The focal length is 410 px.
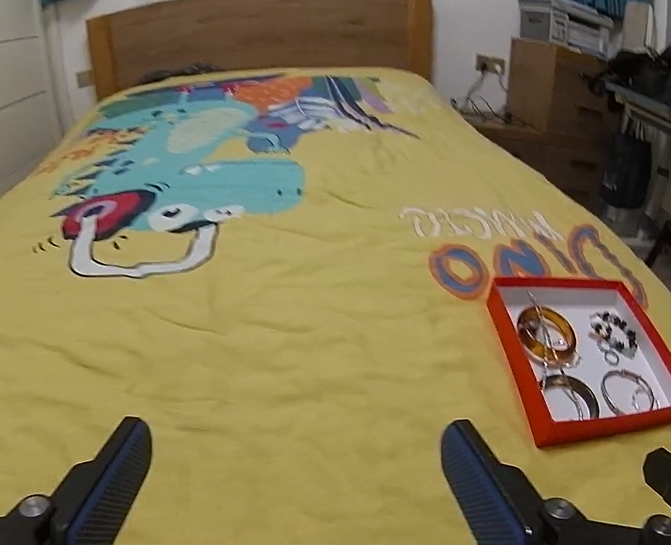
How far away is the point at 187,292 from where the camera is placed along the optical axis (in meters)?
0.46

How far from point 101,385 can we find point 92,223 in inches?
15.62

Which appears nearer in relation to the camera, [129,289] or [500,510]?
[500,510]

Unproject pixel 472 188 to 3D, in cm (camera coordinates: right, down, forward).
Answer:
(27.4, -16.9, 77.2)

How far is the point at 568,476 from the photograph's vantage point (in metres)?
0.27

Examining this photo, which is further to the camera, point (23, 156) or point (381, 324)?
point (23, 156)

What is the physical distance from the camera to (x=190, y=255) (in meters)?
0.53

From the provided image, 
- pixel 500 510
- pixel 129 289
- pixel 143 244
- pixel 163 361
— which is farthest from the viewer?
pixel 143 244

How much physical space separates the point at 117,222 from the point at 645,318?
79.6 cm

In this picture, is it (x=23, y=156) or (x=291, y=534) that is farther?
(x=23, y=156)

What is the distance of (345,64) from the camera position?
5.503ft

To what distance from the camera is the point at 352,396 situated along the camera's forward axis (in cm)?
34.8

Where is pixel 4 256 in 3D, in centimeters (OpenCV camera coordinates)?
(-59.5, -4.6, 56.3)

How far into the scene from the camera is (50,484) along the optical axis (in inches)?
9.91

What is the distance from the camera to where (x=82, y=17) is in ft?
4.58

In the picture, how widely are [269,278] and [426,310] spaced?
7.45 inches

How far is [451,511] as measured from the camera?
0.843 feet

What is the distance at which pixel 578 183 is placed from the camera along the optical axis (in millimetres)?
1728

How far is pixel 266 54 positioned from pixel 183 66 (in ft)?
1.23

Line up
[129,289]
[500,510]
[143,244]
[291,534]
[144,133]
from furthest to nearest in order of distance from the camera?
[144,133] > [143,244] > [129,289] > [291,534] > [500,510]

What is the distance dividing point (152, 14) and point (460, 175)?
5.057 feet

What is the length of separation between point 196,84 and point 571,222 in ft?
4.42

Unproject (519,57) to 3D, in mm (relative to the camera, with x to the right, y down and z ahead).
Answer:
(922, -1071, 1676)
